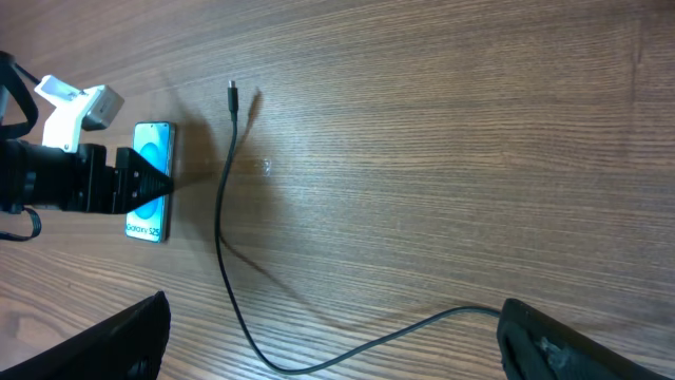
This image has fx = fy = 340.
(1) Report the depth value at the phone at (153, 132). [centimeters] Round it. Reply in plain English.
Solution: The range from the camera to the phone at (153, 132) is 42cm.
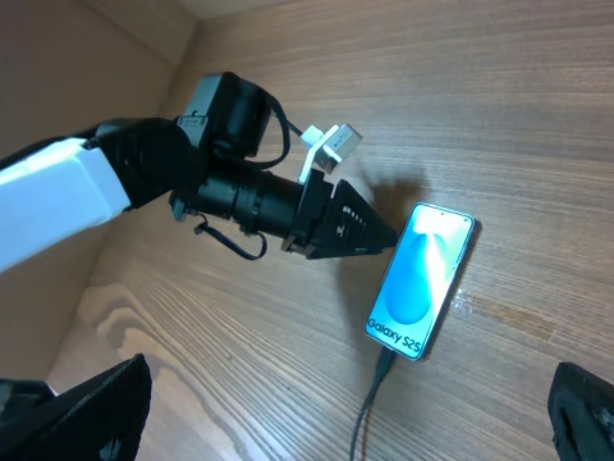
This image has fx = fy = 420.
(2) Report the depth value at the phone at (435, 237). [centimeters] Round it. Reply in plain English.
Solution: The range from the camera to the phone at (435, 237) is 41cm.
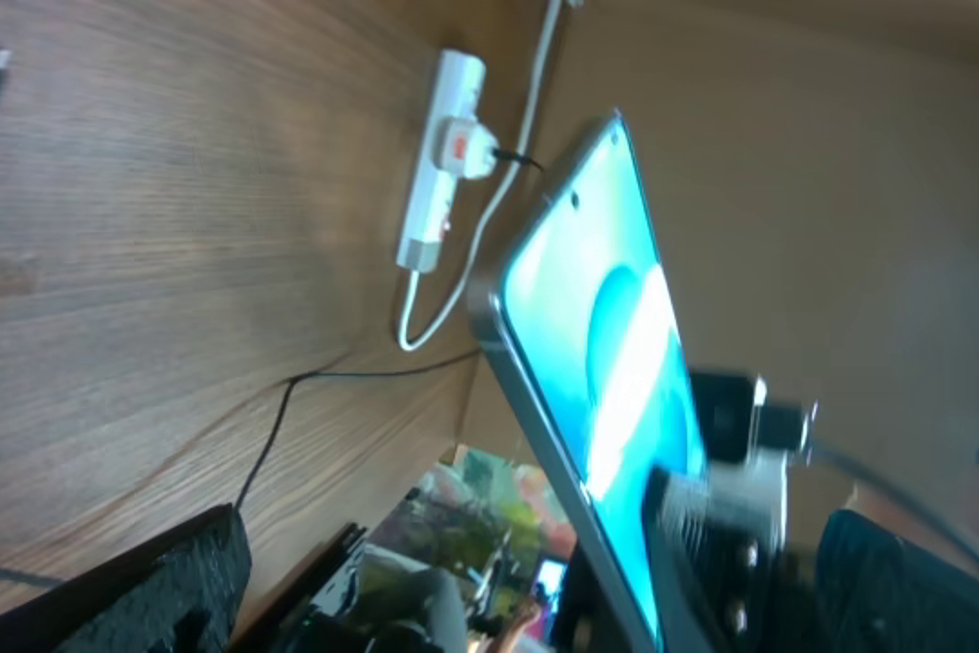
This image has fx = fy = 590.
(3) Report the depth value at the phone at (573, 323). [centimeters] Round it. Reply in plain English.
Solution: The range from the camera to the phone at (573, 323) is 12cm.
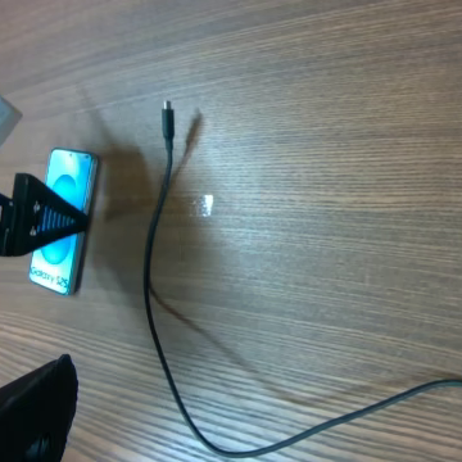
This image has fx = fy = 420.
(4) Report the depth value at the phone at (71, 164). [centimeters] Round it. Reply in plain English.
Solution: The range from the camera to the phone at (71, 164) is 42cm.
